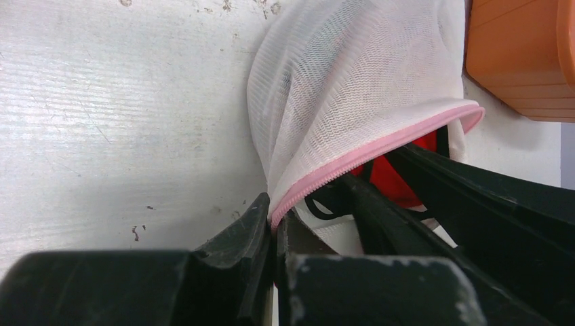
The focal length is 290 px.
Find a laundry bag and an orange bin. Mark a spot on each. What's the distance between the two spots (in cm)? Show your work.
Laundry bag: pixel (356, 85), depth ≈ 11.6 cm
Orange bin: pixel (520, 64), depth ≈ 29.4 cm
Gap across the image ≈ 22.2 cm
Depth gap = 29.4 - 11.6 = 17.8 cm
Total distance = √(gap across the image² + depth gap²) = √(22.2² + 17.8²) = 28.5 cm
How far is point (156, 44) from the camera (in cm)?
17.1
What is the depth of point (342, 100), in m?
0.113
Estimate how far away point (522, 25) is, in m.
0.290
